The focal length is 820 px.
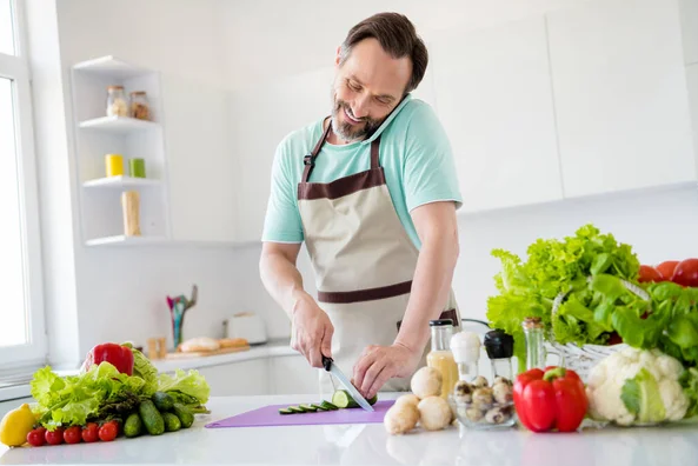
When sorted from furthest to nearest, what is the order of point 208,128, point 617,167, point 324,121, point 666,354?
point 208,128 > point 617,167 > point 324,121 > point 666,354

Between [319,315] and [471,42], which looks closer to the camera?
[319,315]

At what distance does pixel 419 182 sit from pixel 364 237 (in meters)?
0.24

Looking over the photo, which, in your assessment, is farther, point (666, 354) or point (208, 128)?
point (208, 128)

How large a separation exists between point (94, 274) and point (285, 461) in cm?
283

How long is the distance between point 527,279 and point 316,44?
3.52 meters

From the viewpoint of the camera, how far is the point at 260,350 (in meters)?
4.16

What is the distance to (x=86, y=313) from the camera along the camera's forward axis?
382 cm

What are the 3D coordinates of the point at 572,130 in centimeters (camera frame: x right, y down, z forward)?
(100, -46, 366)

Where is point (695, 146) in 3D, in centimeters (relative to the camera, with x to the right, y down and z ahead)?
(144, -36, 341)

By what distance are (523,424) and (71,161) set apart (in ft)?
9.90

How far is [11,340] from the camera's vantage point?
3760mm

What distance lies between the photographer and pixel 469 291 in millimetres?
4242

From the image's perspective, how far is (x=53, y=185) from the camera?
12.6 ft

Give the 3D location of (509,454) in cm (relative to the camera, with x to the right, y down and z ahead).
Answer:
(23, 32, 117)

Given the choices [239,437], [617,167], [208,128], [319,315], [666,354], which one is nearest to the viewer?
[666,354]

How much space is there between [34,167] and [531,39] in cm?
239

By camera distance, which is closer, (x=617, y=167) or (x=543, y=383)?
(x=543, y=383)

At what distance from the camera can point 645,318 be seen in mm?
1289

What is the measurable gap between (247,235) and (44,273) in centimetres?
112

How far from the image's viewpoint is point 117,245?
13.1 ft

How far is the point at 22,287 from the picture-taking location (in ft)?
12.6

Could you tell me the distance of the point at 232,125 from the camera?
460 centimetres
